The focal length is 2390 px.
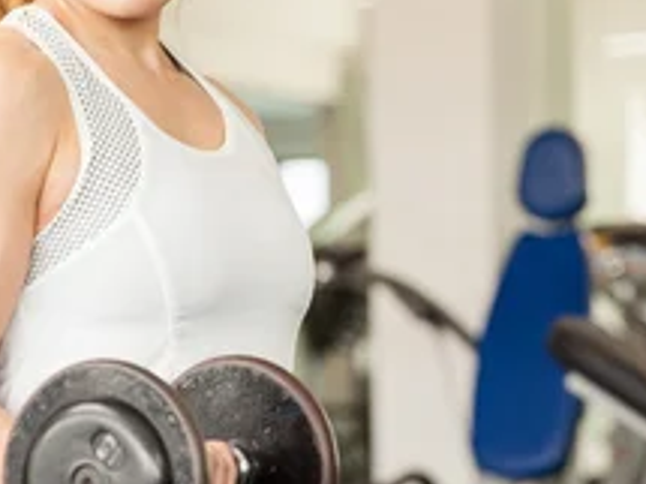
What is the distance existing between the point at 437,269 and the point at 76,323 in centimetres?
512

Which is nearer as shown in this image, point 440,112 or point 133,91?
point 133,91

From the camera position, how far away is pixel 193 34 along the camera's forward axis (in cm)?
748

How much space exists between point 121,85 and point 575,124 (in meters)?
5.39

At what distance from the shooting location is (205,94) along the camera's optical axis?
1.61m

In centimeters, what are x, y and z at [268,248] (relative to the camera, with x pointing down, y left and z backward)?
(0, 3, -149)

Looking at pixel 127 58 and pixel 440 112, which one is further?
pixel 440 112

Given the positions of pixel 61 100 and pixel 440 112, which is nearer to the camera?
pixel 61 100

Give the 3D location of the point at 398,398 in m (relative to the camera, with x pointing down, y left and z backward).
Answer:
(0.43, -0.21, -6.54)

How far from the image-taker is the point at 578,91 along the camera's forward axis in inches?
270

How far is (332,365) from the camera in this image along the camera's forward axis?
7.13 metres

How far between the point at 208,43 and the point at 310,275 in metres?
6.03

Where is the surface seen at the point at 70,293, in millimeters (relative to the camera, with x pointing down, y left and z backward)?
(31, 150, -1433)

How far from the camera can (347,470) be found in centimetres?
715

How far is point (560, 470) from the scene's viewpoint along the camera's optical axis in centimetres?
526

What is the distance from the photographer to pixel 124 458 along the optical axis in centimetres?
122

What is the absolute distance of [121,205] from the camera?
1439 mm

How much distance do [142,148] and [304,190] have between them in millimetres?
5830

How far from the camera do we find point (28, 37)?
1.50 m

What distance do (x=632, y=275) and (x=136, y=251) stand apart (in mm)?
4199

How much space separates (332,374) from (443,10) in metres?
1.24
